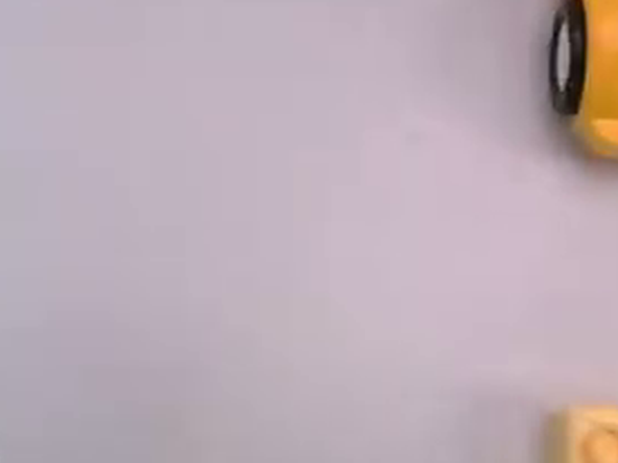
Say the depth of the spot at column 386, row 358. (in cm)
19.3 centimeters
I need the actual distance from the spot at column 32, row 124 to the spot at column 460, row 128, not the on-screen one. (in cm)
10.1 centimeters
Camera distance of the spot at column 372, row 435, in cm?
18.9 centimeters
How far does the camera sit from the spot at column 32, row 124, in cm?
21.3 centimeters
